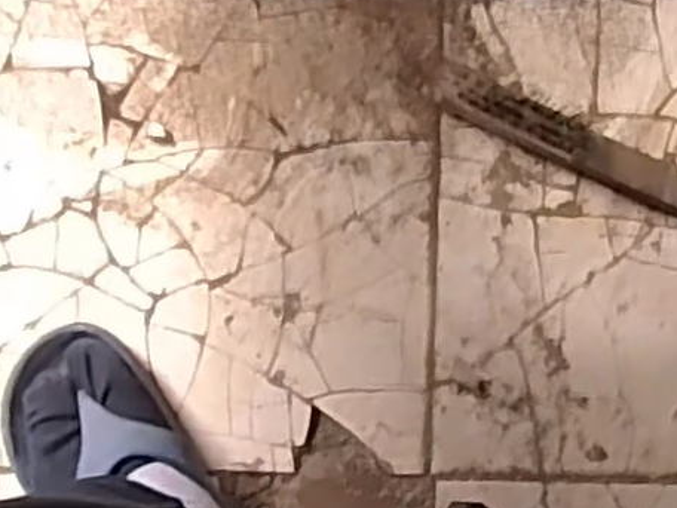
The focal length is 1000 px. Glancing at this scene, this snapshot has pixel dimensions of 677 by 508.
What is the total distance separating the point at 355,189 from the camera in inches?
27.79

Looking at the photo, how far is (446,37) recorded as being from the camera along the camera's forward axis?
2.359ft

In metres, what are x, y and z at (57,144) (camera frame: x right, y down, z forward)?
(-0.188, -0.074, 0.704)

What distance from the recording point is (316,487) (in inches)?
27.20

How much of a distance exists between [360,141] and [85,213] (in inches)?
7.59

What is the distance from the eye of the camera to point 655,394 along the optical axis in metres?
0.690

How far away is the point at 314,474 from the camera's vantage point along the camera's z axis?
0.692 meters

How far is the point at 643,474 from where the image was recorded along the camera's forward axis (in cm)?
68.2

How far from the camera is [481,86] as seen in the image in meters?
0.693

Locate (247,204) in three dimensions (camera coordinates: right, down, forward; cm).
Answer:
(-6.2, -3.4, 70.4)

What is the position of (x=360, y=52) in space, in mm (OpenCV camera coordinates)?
(16, -143, 716)

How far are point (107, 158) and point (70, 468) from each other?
210 millimetres

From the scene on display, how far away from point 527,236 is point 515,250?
13 mm

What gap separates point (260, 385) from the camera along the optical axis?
0.692 metres

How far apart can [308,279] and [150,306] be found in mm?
107

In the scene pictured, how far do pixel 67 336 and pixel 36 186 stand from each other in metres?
0.108

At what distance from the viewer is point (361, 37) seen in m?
0.717

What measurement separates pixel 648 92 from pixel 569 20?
3.11 inches
